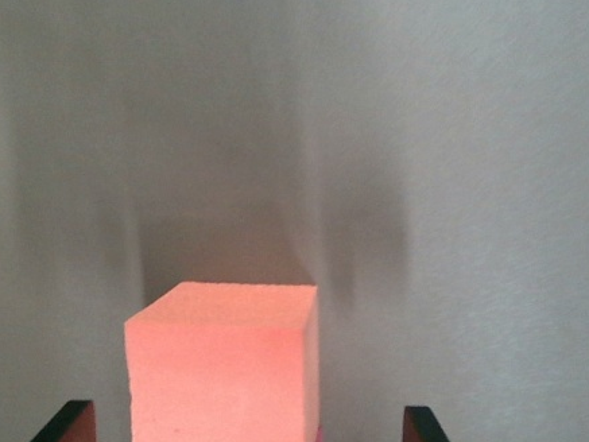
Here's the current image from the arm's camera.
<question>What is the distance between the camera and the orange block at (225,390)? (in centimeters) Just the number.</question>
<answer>16.6</answer>
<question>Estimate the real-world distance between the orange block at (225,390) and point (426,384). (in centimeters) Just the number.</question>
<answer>9.2</answer>
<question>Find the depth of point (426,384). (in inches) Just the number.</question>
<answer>8.5</answer>
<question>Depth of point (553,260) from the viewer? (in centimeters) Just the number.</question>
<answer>20.3</answer>
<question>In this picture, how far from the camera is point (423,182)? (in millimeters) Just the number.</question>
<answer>207</answer>
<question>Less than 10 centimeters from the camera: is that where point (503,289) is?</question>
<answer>Nope.</answer>
